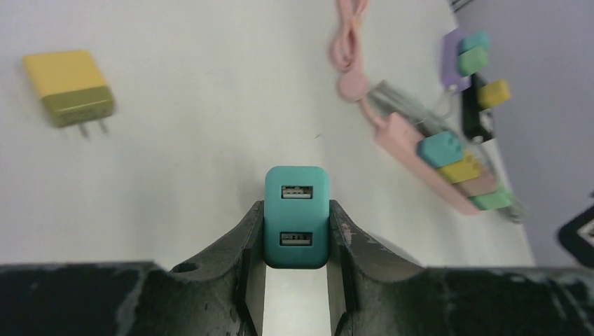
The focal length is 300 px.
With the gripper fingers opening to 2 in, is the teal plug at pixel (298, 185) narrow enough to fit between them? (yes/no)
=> yes
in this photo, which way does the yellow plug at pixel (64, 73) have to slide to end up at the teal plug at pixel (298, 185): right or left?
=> right
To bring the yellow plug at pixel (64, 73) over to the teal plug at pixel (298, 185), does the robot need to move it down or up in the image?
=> down
